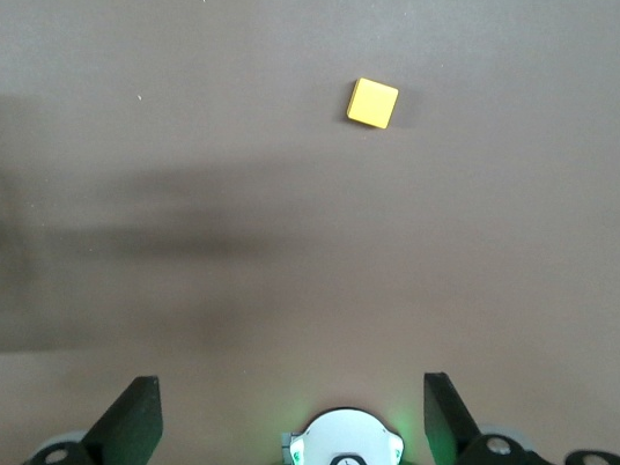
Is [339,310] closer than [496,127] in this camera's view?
No

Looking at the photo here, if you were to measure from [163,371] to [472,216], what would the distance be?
0.543 m

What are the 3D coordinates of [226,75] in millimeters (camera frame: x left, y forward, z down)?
(110, 585, -207)

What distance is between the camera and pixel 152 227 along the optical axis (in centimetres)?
65.8

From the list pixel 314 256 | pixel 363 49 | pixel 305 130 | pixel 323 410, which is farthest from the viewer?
pixel 323 410

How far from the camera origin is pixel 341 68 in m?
0.577

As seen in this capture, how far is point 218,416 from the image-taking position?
2.513 feet

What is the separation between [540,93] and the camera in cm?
57.6

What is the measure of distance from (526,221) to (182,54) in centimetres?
52.9

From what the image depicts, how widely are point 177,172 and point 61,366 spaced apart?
38.9 cm

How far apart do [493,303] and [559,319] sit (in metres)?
0.110

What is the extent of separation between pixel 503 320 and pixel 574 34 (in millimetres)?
416

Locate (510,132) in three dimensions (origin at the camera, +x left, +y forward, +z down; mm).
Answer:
(-273, 594, -136)

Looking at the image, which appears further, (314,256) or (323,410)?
(323,410)

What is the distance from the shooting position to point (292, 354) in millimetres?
721

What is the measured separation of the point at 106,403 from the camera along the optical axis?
763 millimetres

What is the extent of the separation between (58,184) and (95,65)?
7.02 inches

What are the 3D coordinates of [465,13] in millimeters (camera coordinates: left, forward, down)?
(-197, 549, -277)

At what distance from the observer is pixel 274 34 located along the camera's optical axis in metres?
0.566

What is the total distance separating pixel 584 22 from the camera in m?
0.545

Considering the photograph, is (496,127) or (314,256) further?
(314,256)

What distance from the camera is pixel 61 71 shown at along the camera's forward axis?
0.590 m

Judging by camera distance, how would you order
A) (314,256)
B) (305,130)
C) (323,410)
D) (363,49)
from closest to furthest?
1. (363,49)
2. (305,130)
3. (314,256)
4. (323,410)
